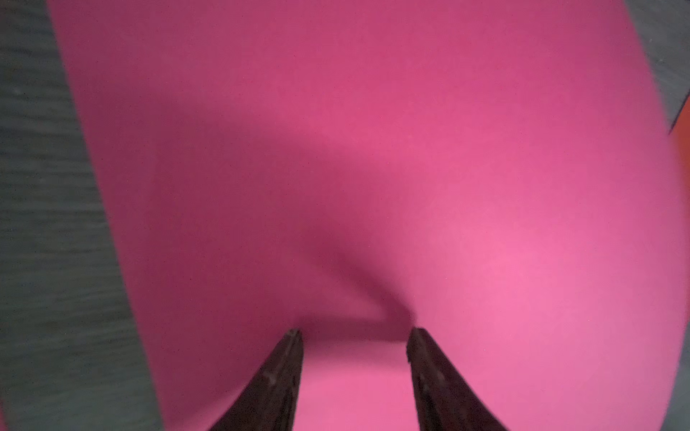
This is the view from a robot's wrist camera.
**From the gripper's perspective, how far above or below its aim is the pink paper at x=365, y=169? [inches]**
2.5 inches up relative to the gripper axis.

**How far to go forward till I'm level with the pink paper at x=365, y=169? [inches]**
Estimated 0.5 inches.

